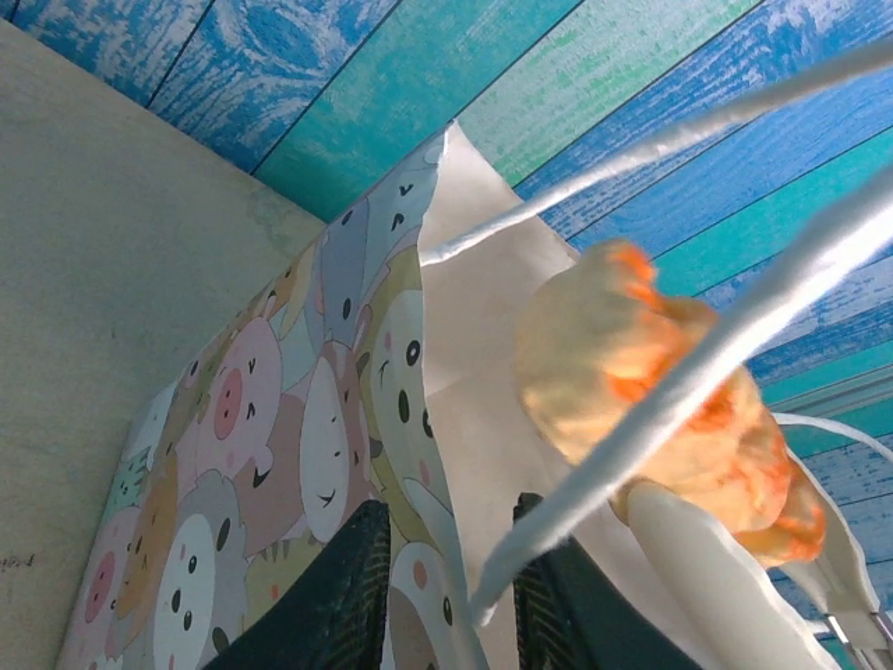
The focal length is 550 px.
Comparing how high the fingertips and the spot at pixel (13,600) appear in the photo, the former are higher.
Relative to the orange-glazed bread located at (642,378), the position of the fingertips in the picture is lower.
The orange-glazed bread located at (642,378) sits 0.059m from the gripper's fingertips.
